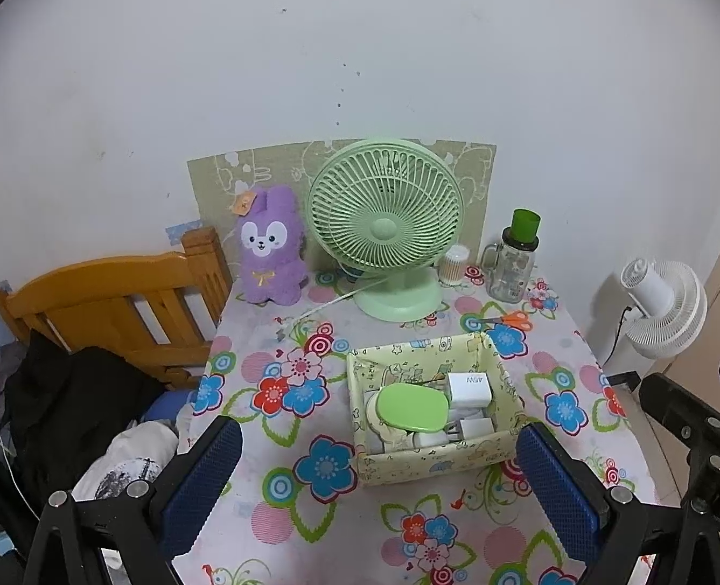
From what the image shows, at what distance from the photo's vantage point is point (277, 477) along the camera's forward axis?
1.237ft

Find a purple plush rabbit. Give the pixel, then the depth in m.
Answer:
(269, 248), 0.584 m

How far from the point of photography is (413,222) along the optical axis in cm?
42.2

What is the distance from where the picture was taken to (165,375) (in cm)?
87.0

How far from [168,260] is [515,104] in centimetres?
76.5

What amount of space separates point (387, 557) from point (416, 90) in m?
0.700

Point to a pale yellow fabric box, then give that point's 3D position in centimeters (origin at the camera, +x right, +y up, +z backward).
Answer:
[431,463], at (7.8, -18.8, -32.5)

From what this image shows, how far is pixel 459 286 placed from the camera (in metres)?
0.671

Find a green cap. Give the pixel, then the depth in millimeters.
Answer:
(525, 225), 525 millimeters

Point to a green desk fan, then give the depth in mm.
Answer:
(386,226), 428 mm

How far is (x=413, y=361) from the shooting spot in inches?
17.13

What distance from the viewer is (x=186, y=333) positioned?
0.770m

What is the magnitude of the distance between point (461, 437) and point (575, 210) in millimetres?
610

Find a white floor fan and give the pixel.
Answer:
(662, 307)

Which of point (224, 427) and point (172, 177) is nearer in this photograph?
point (224, 427)

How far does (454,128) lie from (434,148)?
0.183ft

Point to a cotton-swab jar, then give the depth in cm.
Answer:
(453, 265), 64.3 cm

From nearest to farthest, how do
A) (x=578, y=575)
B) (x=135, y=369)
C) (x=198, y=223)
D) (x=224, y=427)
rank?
(x=224, y=427)
(x=578, y=575)
(x=198, y=223)
(x=135, y=369)

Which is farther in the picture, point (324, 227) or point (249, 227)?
point (249, 227)

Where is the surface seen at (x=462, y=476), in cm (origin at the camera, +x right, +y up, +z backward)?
(13.2, -23.7, -36.7)

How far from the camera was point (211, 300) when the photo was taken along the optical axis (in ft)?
2.291

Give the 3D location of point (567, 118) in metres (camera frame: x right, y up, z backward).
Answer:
(0.417, 0.375, -0.516)

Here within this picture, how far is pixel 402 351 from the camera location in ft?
1.392
